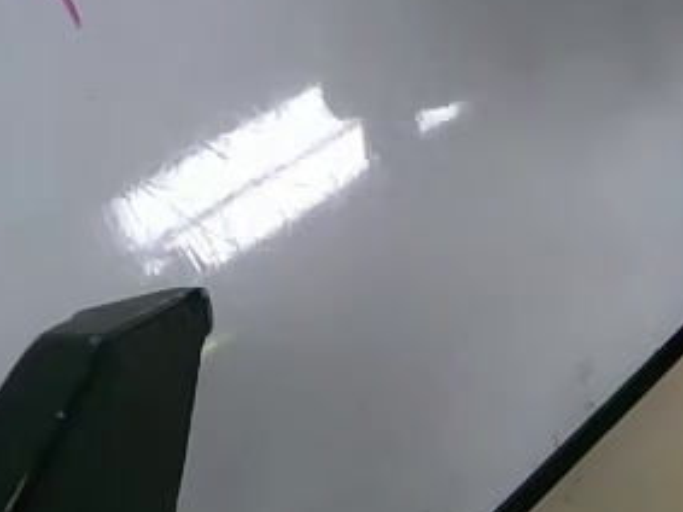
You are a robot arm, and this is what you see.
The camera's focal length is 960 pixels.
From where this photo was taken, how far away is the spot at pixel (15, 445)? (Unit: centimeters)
6.9 cm.

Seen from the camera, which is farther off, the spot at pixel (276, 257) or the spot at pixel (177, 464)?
The spot at pixel (276, 257).

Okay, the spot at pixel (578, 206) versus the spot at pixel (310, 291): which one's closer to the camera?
The spot at pixel (310, 291).

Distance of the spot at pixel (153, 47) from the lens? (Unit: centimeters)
16.8 cm.

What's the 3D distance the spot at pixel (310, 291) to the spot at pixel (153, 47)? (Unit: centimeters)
5.0 cm.

